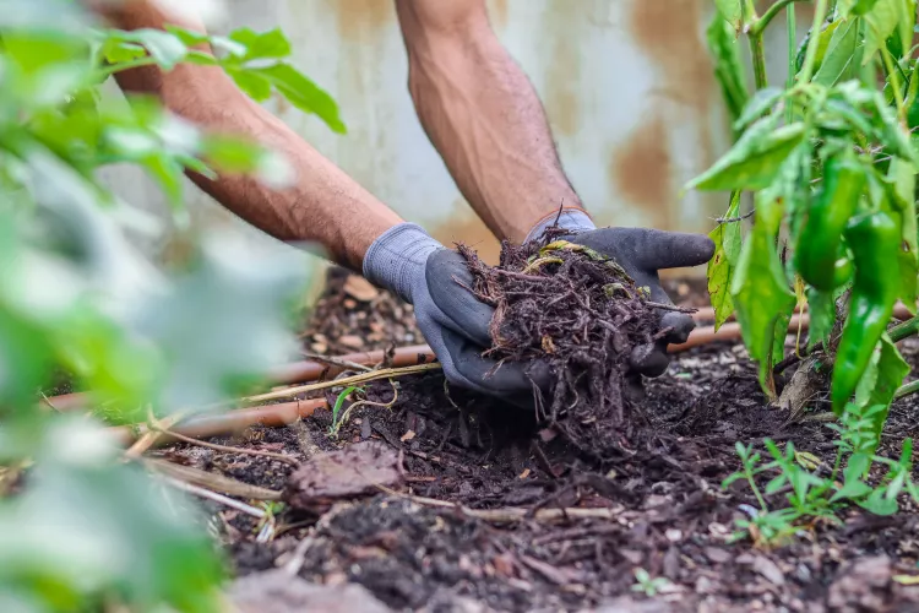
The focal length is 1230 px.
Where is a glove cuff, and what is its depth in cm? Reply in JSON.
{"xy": [398, 258], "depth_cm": 115.7}
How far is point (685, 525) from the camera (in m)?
0.850
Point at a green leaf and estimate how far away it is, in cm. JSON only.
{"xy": [762, 291], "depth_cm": 80.4}
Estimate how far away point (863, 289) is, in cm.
83.8
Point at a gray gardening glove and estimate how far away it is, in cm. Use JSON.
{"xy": [642, 271], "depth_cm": 106.7}
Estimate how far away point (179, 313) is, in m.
0.599
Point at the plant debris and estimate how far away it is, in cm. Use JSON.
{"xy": [570, 331], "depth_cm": 95.0}
